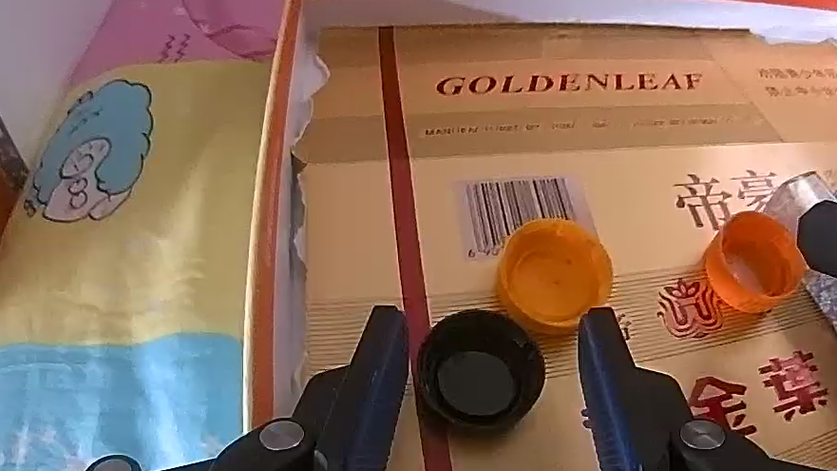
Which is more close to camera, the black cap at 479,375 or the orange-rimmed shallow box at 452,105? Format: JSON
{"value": "black cap"}
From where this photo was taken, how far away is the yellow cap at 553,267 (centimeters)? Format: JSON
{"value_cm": 15.5}
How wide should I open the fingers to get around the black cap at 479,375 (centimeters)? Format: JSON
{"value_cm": 3.0}
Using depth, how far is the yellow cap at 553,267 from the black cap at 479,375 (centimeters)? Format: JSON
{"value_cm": 3.6}
